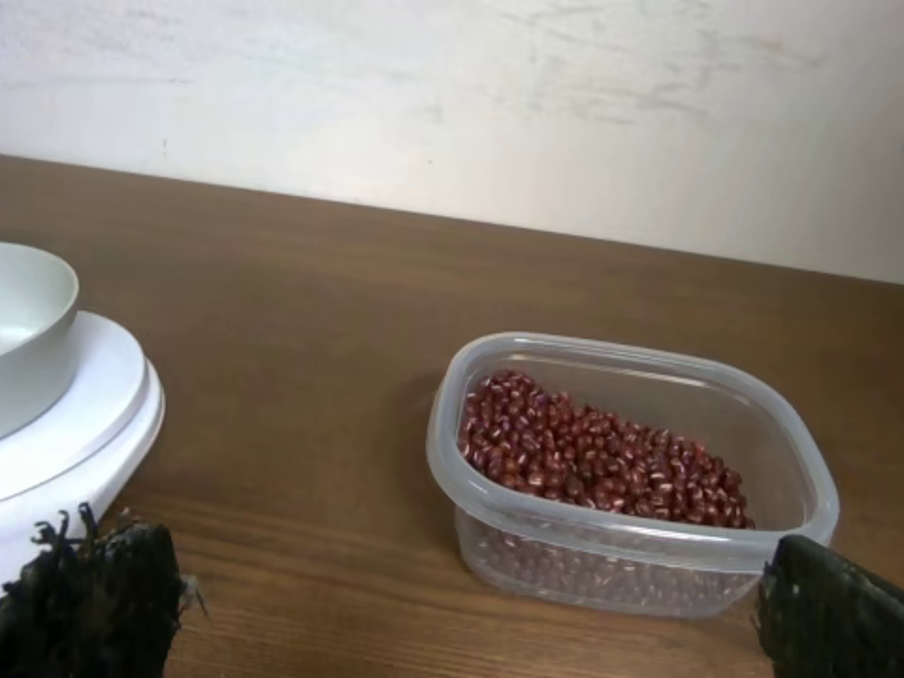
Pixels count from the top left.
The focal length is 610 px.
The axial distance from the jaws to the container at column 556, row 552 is 105mm.
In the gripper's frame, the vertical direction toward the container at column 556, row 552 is down.
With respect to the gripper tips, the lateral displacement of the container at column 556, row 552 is 29mm to the right.
